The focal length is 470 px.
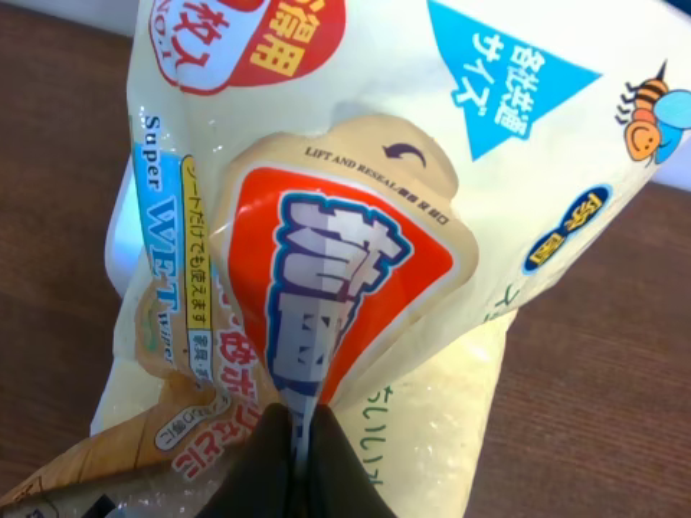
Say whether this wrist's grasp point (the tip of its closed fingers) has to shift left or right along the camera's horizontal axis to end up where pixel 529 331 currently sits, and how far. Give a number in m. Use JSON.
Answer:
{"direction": "right", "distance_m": 0.094}

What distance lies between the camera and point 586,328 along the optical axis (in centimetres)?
22.9

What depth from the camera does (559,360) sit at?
0.222 meters

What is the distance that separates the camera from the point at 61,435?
0.594 ft

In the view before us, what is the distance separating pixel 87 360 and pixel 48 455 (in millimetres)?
40

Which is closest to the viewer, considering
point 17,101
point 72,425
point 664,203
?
point 72,425

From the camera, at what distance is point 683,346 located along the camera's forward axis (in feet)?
0.764

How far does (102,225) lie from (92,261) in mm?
18

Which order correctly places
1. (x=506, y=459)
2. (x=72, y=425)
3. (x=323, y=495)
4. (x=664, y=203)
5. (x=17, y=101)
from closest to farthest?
(x=323, y=495)
(x=72, y=425)
(x=506, y=459)
(x=17, y=101)
(x=664, y=203)

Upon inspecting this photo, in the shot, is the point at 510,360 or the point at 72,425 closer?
the point at 72,425

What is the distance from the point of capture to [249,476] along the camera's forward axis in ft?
0.208

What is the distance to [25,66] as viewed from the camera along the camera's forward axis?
233 millimetres

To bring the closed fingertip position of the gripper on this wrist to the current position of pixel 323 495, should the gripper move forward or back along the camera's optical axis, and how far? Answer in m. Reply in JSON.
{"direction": "back", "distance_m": 0.034}

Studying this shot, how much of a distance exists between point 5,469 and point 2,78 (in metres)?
0.196

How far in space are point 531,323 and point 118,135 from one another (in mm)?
222

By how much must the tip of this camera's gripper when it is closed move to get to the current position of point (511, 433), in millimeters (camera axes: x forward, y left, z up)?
(114, -81, -41)

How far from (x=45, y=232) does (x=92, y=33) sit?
0.120m

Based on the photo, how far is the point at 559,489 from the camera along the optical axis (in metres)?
0.204

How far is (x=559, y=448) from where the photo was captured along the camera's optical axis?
210mm

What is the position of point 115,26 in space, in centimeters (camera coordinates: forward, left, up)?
(24.6, 12.8, 13.0)

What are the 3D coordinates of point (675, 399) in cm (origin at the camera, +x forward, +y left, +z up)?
(22.4, -14.7, -6.3)

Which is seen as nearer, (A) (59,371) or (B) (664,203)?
(A) (59,371)

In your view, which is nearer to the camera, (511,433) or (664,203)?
(511,433)

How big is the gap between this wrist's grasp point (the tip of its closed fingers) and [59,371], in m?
0.148

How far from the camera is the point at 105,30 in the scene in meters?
0.247

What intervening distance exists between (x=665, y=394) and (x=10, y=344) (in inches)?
11.49

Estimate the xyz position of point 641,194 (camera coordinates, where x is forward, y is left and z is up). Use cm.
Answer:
(25.7, -15.2, 3.3)
